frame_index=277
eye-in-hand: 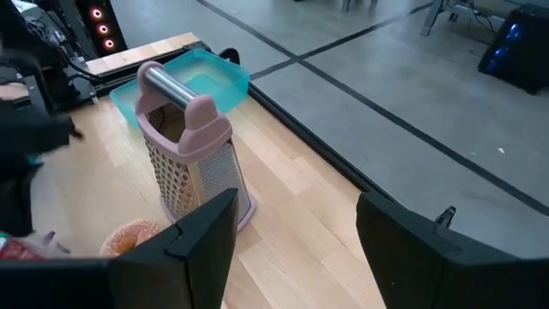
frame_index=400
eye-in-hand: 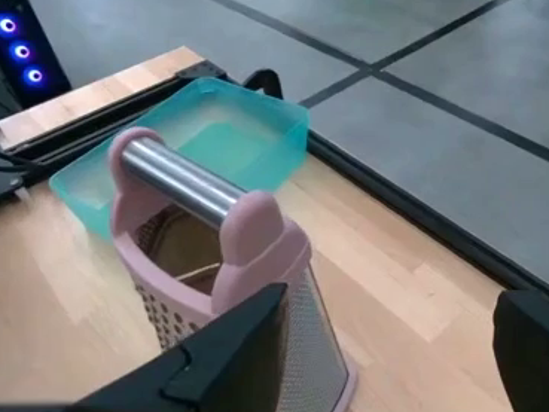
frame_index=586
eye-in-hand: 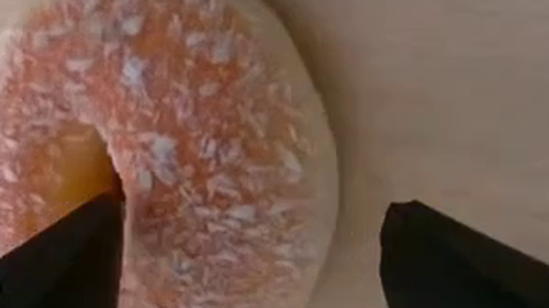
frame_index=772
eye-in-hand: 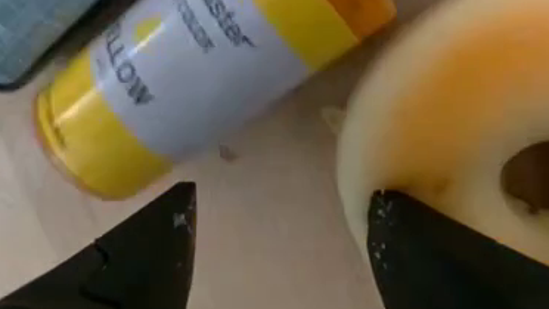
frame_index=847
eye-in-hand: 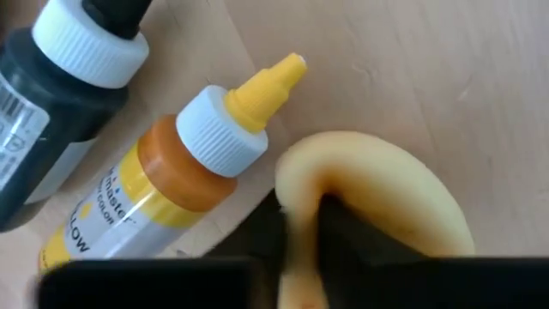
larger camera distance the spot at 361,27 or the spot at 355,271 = The spot at 361,27.
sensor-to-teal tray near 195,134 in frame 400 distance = 70 centimeters.
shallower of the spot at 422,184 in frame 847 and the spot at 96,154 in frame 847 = The spot at 422,184 in frame 847.
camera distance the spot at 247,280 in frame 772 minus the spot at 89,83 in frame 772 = 5 centimeters.
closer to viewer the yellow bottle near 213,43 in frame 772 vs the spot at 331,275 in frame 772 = The yellow bottle near 213,43 in frame 772.
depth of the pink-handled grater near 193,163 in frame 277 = 31 centimeters.
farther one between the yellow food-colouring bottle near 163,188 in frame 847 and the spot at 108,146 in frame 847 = The spot at 108,146 in frame 847.
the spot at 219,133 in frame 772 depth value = 10 centimeters.
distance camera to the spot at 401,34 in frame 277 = 287 centimeters.
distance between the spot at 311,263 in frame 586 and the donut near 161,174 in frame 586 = 3 centimeters.
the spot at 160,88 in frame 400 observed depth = 79 centimeters.
